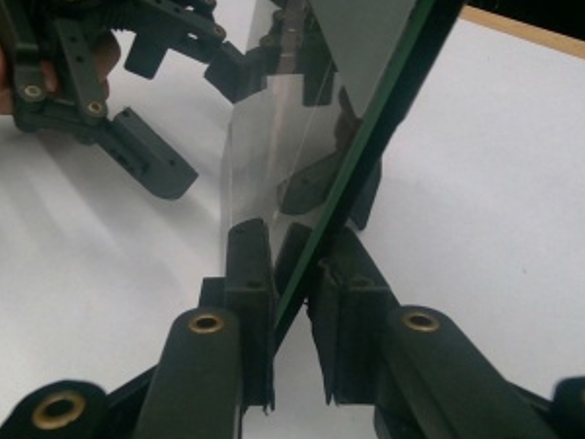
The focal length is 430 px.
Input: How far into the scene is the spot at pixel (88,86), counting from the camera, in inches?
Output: 6.6 inches.
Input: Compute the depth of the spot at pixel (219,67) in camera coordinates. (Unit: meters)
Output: Estimated at 0.227 meters.
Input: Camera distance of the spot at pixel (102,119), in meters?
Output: Approximately 0.165 meters.
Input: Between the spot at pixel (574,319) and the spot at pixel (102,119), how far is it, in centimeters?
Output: Somewhere around 21.8 centimeters.
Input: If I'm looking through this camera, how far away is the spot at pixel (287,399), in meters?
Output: 0.160 meters.
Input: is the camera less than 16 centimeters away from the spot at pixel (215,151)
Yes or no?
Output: No.
